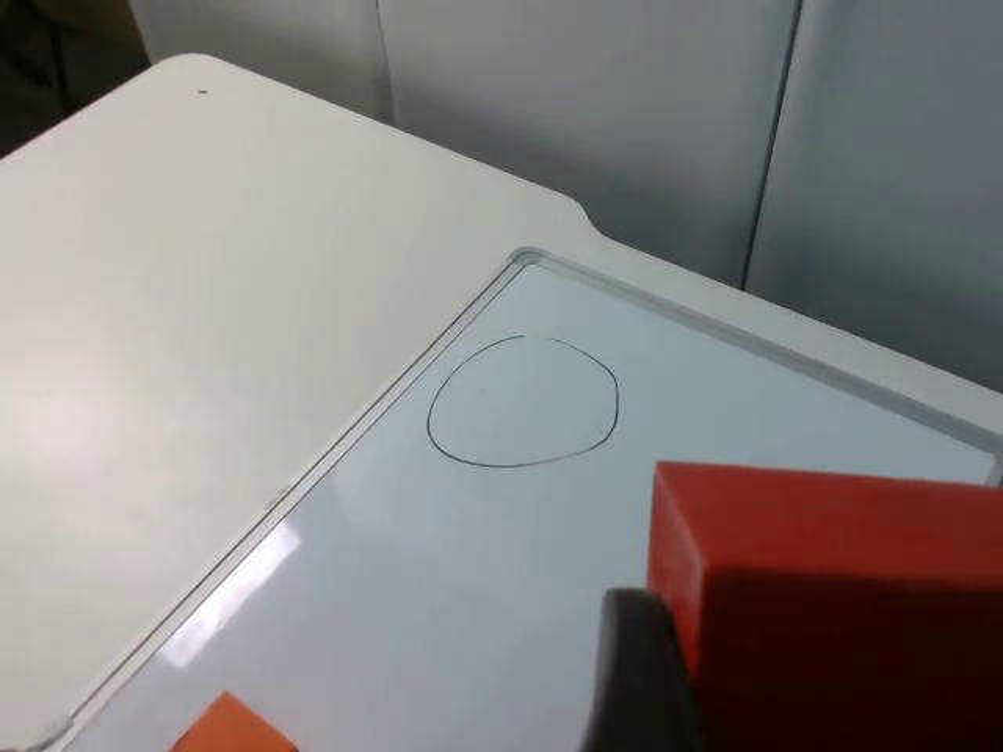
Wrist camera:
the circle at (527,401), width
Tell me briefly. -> That'd be about 5.1 in.
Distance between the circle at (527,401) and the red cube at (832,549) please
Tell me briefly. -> I get 22.5 in.
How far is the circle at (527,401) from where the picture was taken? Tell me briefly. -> It's about 26.4 in away.
